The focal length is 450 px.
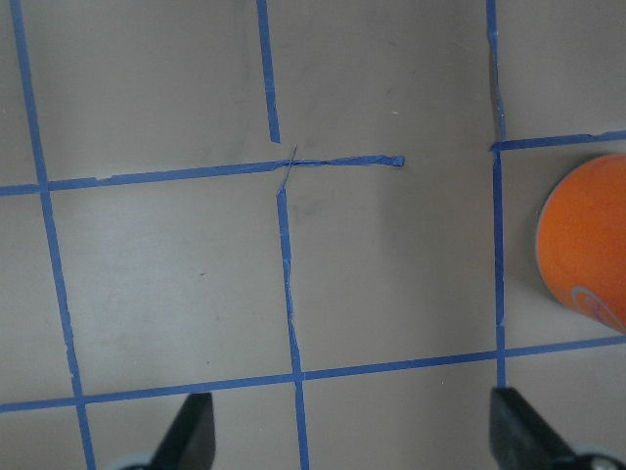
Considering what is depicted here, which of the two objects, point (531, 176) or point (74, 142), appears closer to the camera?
point (74, 142)

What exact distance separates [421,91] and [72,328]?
18.05 inches

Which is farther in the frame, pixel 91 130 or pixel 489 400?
pixel 489 400

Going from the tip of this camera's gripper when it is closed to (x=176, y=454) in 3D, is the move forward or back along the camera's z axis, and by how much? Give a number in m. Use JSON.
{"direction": "back", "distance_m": 0.049}

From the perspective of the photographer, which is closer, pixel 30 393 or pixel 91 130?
pixel 91 130

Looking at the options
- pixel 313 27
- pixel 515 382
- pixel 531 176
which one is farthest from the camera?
pixel 515 382

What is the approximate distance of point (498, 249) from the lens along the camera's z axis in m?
0.518

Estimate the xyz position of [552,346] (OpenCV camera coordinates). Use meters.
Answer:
(0.284, 0.131, 0.542)

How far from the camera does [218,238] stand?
495 millimetres

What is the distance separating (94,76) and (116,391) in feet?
1.123

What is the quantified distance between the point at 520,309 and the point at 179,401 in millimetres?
411

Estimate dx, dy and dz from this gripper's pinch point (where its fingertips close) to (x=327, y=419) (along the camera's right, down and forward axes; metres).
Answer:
(0.003, 0.159, 0.378)

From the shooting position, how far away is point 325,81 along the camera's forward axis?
475 mm

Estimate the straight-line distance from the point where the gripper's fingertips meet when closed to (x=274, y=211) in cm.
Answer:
34.9

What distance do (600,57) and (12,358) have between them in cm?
72.5

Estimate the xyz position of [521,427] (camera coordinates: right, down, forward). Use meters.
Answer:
(0.056, 0.052, 0.122)

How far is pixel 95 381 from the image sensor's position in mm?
512

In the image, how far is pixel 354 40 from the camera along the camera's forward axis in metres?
0.471

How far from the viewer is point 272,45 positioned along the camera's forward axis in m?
0.466

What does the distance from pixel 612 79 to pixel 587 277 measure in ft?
0.763

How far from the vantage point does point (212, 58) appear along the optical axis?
0.464 metres

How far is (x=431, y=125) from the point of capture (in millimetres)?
490

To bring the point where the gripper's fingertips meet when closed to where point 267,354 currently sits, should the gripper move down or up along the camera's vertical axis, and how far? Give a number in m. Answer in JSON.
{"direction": "down", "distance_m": 0.078}

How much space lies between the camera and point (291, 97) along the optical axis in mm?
476

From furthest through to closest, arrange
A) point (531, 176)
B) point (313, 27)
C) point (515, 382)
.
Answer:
point (515, 382), point (531, 176), point (313, 27)

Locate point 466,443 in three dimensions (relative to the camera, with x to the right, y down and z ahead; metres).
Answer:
(0.186, 0.253, 0.555)

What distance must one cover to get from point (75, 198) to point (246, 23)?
10.01 inches
